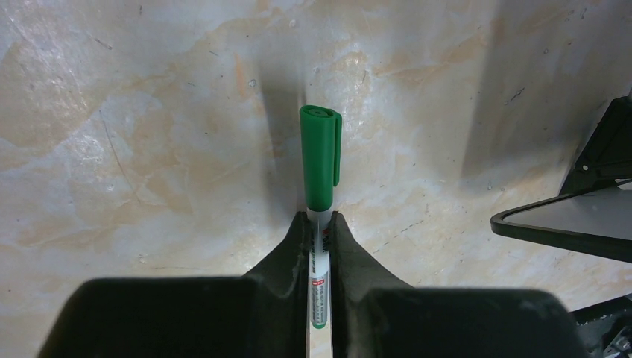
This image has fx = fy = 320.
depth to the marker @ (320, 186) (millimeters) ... 119
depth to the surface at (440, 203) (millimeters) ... 175
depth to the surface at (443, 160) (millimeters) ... 160
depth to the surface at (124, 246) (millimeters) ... 134
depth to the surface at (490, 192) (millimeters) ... 183
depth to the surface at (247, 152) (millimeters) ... 128
